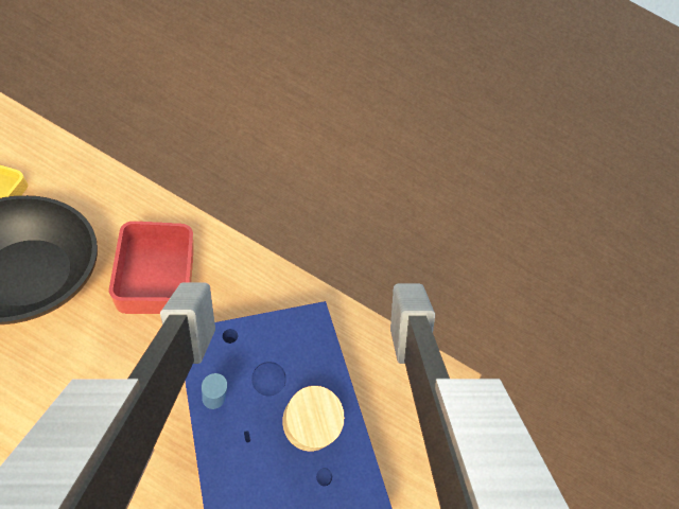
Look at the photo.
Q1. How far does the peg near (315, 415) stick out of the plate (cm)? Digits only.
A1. 2.0

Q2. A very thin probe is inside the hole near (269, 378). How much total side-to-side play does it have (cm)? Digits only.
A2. 2.8

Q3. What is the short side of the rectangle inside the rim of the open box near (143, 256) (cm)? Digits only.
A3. 5.9

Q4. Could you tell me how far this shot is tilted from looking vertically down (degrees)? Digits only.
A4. 35

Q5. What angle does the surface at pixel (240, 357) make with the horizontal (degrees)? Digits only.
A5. 0

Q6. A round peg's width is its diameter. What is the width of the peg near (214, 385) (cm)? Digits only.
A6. 1.7

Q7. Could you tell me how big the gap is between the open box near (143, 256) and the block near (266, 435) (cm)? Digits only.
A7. 3.4

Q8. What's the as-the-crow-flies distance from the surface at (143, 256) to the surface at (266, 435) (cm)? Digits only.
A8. 21.6

